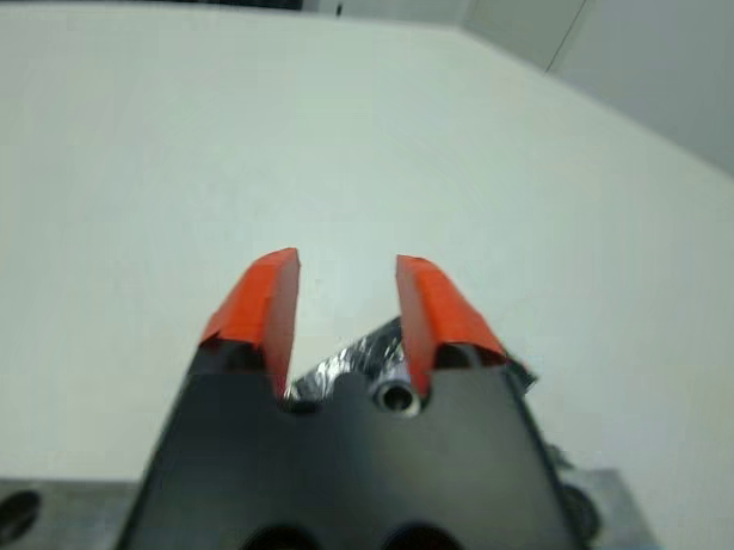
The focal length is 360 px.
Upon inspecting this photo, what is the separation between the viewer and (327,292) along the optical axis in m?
0.21

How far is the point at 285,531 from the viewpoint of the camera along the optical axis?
0.04 m

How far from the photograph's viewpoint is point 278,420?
52 millimetres

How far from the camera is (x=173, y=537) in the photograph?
0.128ft

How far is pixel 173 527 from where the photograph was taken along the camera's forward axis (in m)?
0.04

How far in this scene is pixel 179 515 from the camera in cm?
4.1

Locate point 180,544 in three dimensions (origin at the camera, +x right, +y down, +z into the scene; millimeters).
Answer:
(-21, 31, 39)

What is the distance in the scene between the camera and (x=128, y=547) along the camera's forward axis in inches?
1.51

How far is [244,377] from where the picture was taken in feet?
0.19

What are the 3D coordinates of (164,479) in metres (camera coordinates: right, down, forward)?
(-0.027, 0.027, 0.044)

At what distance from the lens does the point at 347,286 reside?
0.702 feet

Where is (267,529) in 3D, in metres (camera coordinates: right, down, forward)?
(-0.012, 0.030, 0.041)
